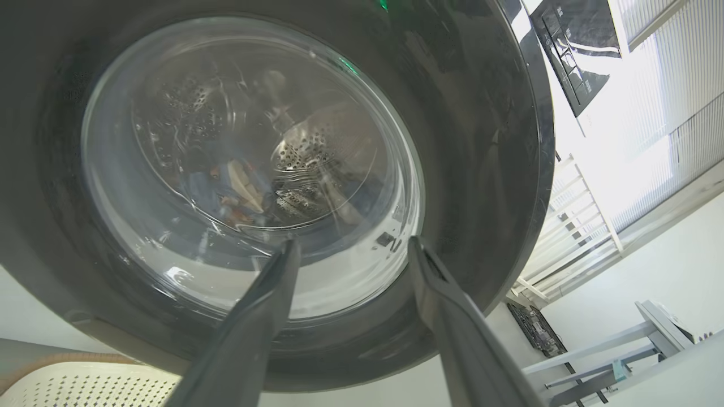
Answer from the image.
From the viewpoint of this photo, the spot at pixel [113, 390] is 364mm away.
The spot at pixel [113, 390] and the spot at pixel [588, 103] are 717mm apart.
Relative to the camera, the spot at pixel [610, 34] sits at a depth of 261mm.
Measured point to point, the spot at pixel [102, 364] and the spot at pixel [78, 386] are 55mm apart.
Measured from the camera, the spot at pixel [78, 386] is 335mm away.
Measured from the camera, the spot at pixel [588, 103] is 307mm away.
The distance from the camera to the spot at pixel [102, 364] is 332mm.
